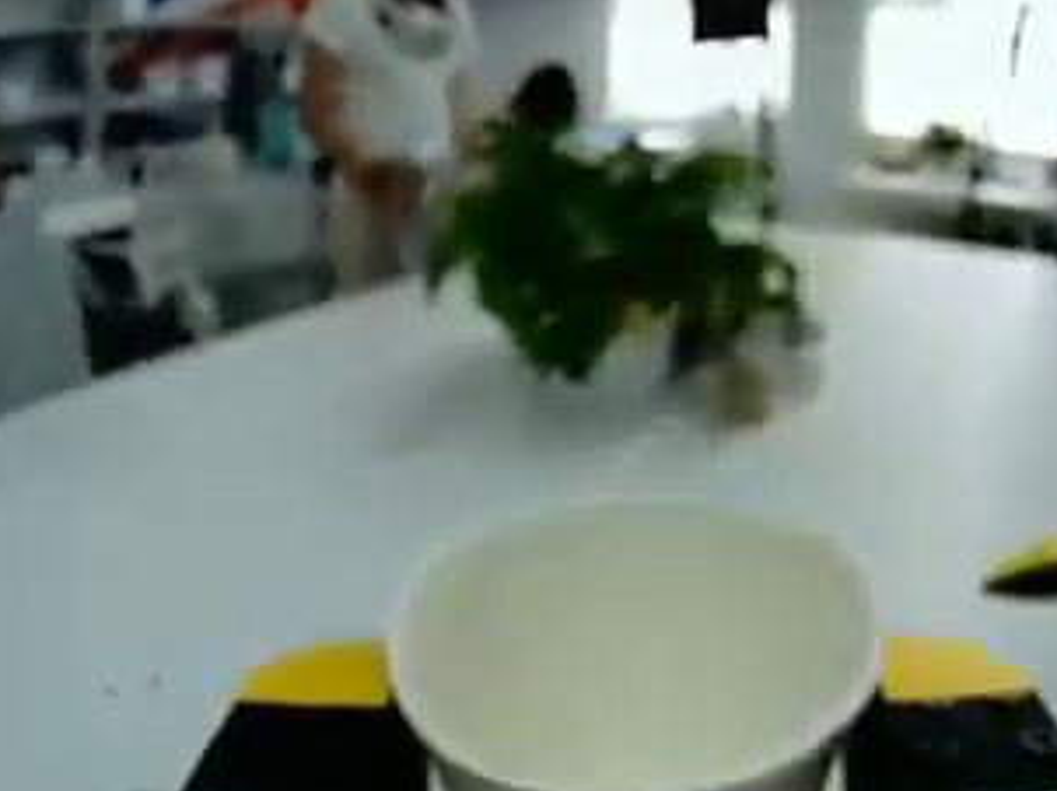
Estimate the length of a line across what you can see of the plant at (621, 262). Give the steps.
Real size ≈ 40.1 cm
Edges: (435, 240), (799, 284)
Size in the image = √((799 − 435)² + (284 − 240)²) = 367 px
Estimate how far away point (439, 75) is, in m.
1.49
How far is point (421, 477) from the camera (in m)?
0.67
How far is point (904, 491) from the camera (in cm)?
64.0
